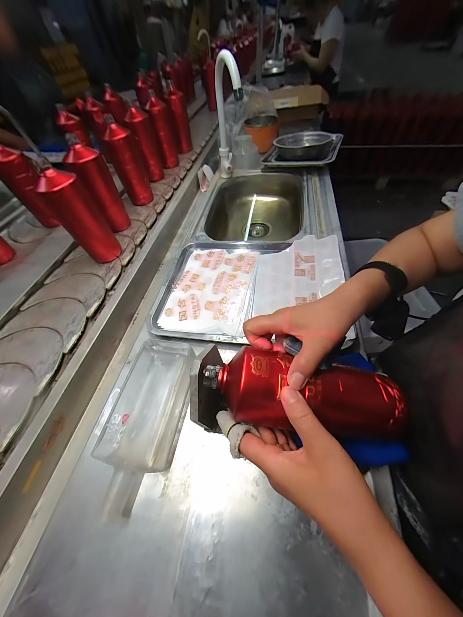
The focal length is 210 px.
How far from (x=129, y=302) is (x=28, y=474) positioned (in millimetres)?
310

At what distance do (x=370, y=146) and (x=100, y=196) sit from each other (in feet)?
8.39

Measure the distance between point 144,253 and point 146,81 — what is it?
107.6 cm

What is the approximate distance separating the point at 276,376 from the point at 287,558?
210 millimetres

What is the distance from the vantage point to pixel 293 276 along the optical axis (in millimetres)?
484

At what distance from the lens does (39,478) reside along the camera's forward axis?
31.9 cm

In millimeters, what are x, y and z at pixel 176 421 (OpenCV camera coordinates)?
(-80, 166, 314)

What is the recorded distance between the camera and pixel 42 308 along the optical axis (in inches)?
18.42

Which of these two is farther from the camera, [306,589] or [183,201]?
[183,201]

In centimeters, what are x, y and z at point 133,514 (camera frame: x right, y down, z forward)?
(-12.5, 26.3, 27.4)

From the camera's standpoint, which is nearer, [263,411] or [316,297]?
[263,411]

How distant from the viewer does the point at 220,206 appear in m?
0.88

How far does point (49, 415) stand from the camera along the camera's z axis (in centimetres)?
32.6

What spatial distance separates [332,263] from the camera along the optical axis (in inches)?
18.63

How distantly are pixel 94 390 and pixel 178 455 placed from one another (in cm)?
20.8

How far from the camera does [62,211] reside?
0.44 meters

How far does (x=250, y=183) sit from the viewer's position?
0.89m

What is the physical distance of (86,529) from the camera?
271mm

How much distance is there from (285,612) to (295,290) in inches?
16.97

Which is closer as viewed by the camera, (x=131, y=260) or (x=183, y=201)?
(x=131, y=260)

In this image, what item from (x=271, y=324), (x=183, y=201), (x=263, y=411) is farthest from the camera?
(x=183, y=201)

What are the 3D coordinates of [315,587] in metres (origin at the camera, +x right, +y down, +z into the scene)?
(0.088, 0.294, 0.226)

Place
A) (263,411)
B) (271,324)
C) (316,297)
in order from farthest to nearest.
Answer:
(316,297), (271,324), (263,411)
